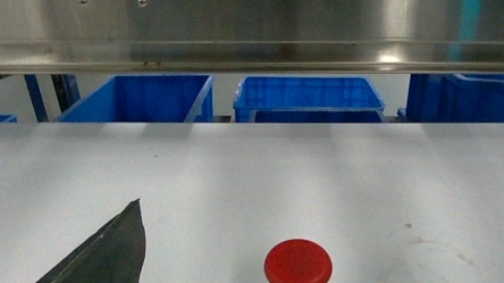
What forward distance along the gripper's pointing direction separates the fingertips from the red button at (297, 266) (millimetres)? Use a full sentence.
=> The along-axis distance from the fingertips to the red button at (297, 266) works out to 108 millimetres.
